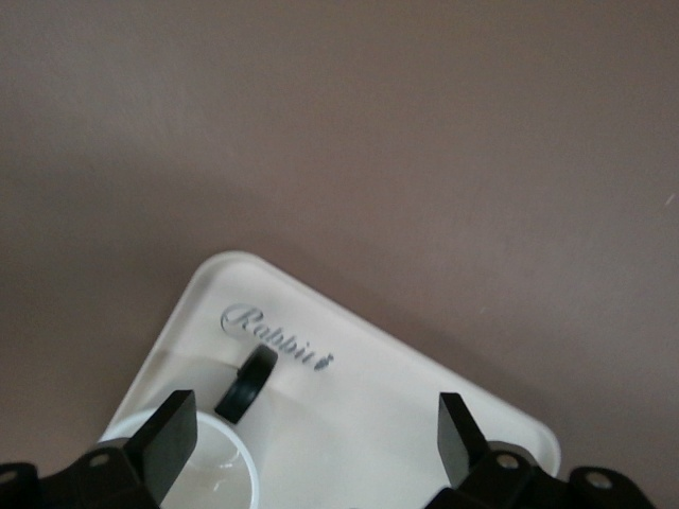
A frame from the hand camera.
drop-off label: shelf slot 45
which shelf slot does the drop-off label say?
slot 45

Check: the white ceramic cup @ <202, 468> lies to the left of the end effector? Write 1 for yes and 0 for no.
1

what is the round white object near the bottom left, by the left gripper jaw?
a cup

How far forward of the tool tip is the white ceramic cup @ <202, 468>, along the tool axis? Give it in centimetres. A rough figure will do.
13 cm.

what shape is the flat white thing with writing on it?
it looks like a rectangle with rounded corners.

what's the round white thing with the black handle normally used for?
drinking from

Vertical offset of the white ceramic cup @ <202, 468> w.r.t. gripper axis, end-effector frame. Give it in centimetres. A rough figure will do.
11 cm down.

